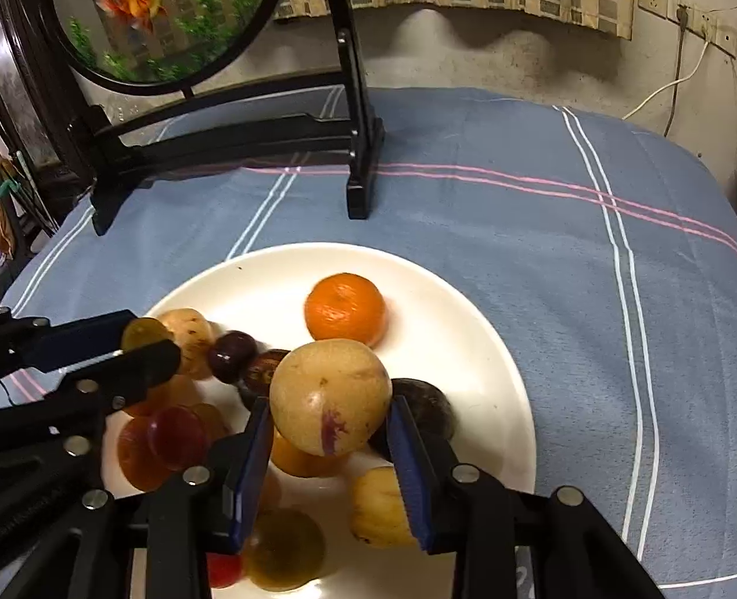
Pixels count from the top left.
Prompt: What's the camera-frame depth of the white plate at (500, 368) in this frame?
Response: Around 16.7 cm.

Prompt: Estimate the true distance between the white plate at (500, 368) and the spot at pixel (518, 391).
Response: Around 1.6 cm.

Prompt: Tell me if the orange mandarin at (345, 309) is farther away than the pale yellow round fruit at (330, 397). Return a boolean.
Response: True

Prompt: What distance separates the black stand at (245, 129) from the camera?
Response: Around 31.8 cm.

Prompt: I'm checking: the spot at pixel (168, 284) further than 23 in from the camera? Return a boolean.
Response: False

